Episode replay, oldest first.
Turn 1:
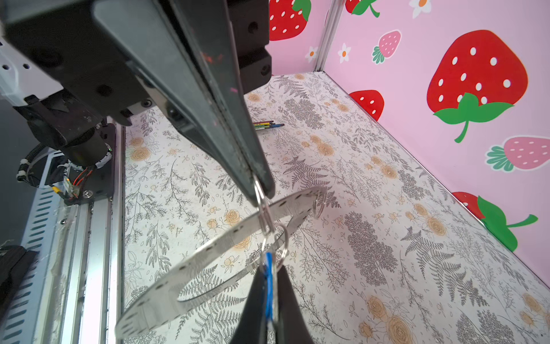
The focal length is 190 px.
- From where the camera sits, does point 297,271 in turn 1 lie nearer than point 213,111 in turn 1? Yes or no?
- No.
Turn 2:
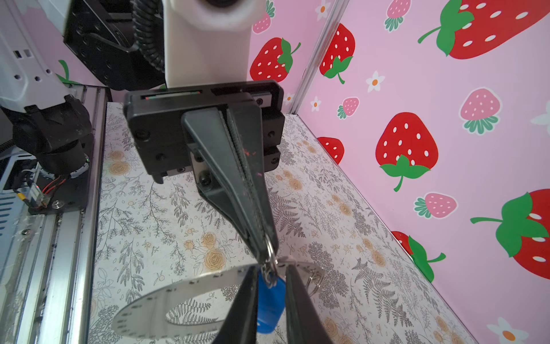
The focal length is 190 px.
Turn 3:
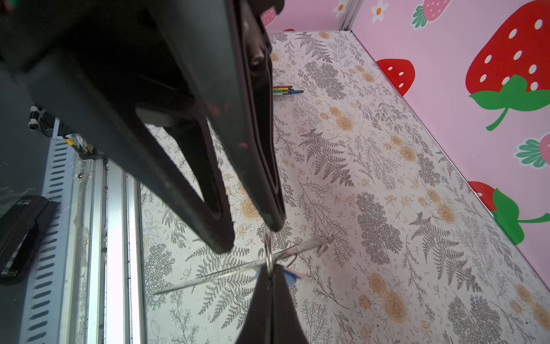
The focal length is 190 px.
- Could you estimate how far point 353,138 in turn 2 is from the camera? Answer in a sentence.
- Its depth is about 72 centimeters.
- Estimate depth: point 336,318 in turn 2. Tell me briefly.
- Maybe 38 centimeters.
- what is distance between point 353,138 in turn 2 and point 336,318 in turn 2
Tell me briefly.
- roughly 54 centimeters
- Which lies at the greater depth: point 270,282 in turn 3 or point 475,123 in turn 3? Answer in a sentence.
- It would be point 475,123 in turn 3.
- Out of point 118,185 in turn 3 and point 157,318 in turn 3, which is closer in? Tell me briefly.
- Point 157,318 in turn 3.
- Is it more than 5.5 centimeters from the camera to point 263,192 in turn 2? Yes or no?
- Yes.
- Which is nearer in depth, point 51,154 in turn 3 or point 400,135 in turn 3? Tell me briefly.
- Going with point 51,154 in turn 3.
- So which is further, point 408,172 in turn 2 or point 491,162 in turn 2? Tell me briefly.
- Point 408,172 in turn 2.
